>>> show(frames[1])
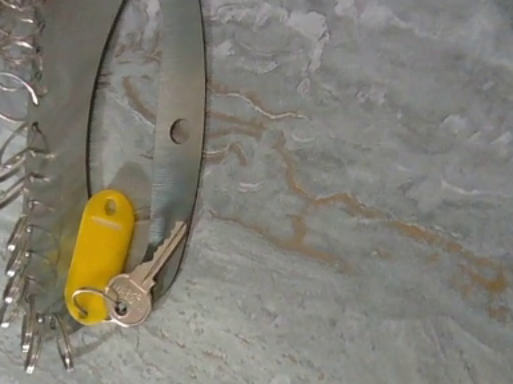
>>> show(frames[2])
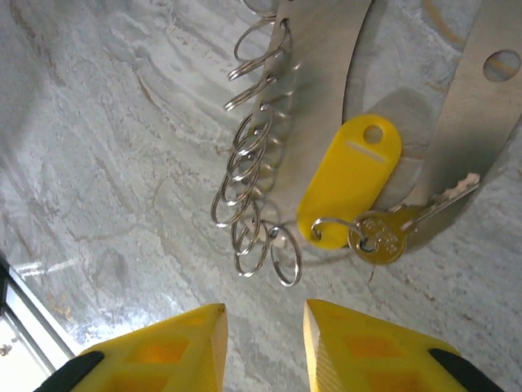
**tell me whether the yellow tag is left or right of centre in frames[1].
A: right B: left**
B

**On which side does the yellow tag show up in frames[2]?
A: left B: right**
B

